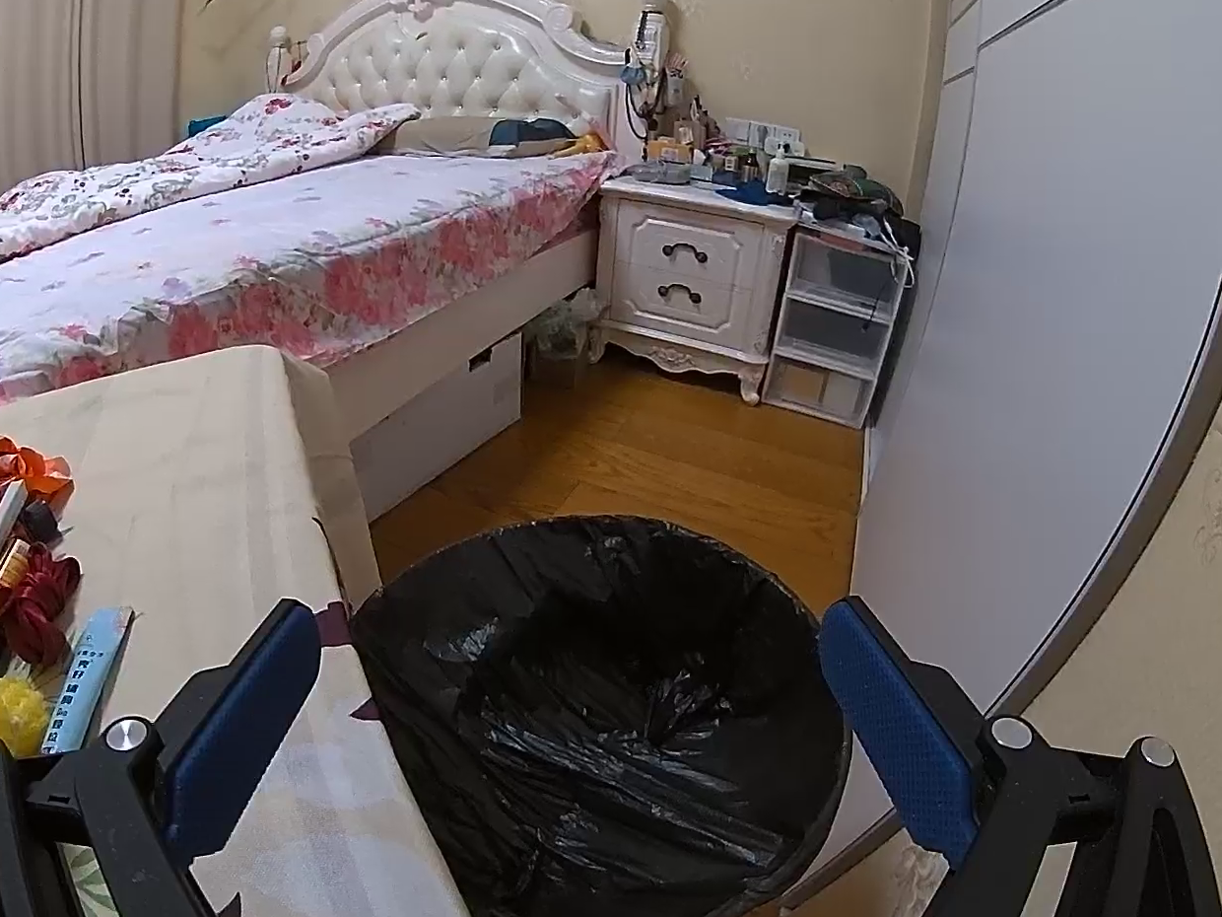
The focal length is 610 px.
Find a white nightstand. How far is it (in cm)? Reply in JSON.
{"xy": [687, 263], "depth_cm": 156.4}
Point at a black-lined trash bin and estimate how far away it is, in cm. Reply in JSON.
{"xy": [616, 727], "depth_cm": 35.3}
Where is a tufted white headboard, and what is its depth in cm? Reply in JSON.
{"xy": [446, 41], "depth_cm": 185.7}
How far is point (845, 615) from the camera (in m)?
0.098
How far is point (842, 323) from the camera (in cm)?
151.0
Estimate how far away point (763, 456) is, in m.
1.463
